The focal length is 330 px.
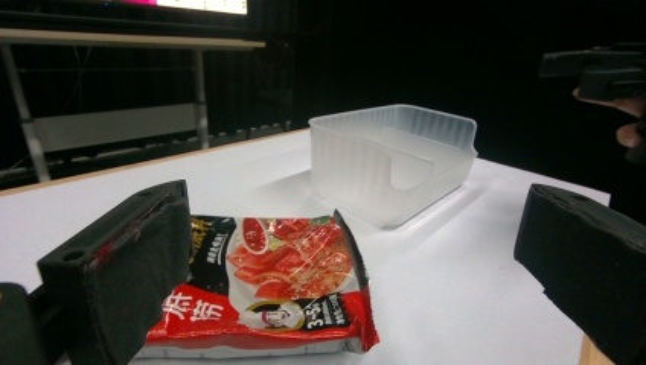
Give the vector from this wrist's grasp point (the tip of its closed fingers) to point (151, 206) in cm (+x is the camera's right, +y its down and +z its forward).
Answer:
(-4.9, -0.1, -3.9)

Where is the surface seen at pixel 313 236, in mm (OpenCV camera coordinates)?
(-7, 47, 283)

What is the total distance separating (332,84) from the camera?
1.640m

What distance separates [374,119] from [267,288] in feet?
1.091

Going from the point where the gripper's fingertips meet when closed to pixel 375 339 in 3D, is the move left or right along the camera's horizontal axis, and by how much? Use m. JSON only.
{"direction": "right", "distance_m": 0.020}

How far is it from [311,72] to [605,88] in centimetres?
149.9

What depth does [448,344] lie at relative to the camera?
23.0 cm

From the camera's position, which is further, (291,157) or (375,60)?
(375,60)

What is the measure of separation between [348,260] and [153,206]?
198mm

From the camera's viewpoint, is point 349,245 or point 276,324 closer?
point 276,324

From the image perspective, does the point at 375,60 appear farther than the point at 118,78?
No

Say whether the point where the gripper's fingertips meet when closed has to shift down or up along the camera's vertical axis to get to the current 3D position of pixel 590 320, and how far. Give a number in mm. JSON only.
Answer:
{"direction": "down", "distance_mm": 23}

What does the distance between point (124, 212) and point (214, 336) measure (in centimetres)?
14.6

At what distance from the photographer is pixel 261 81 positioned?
8.650 feet

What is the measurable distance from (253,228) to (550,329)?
9.83 inches

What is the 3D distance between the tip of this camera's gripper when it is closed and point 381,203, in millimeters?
242

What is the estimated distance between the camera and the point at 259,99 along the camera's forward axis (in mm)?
2026

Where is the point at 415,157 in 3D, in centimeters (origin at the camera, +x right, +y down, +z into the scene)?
(11.2, -2.9, 39.4)

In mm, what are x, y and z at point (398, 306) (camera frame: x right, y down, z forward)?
(60, 98, 259)

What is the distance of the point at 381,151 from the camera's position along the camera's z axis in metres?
0.321

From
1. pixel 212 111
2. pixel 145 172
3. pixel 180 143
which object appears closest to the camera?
pixel 145 172

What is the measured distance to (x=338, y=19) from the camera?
4.993 ft

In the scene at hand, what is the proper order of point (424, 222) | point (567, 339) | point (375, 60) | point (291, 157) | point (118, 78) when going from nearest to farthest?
point (567, 339) < point (424, 222) < point (291, 157) < point (375, 60) < point (118, 78)

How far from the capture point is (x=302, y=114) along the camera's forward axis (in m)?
1.749

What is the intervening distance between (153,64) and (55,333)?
6.798ft

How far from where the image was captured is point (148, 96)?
184.8 cm

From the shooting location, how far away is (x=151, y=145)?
7.170 feet
